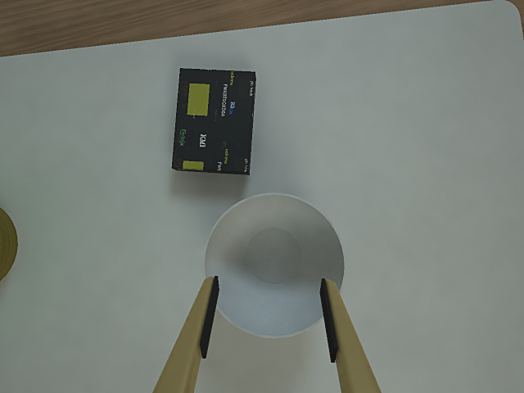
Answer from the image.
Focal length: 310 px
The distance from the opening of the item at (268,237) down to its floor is 3.8 centimeters.
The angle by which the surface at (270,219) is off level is 51°.
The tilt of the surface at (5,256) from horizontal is 90°.
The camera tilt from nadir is 4°.
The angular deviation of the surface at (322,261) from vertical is 33°.
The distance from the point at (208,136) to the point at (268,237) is 8.3 centimeters.
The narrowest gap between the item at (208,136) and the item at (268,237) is 2.7 centimeters.
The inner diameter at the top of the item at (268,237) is 8.2 centimeters.
